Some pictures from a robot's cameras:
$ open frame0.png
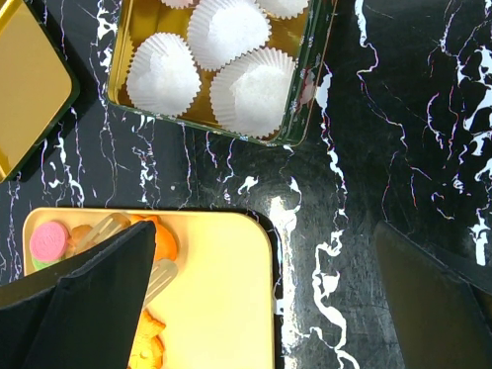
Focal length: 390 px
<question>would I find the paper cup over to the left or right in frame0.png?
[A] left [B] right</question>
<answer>A</answer>
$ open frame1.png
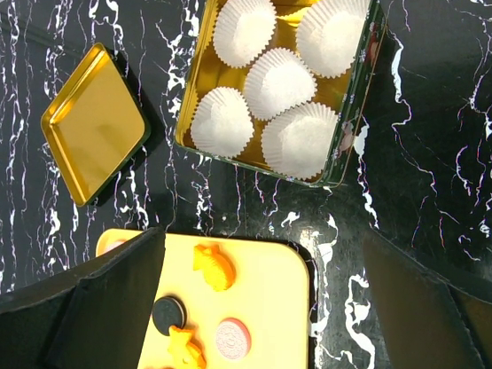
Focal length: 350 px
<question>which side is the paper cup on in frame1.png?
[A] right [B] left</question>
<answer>A</answer>
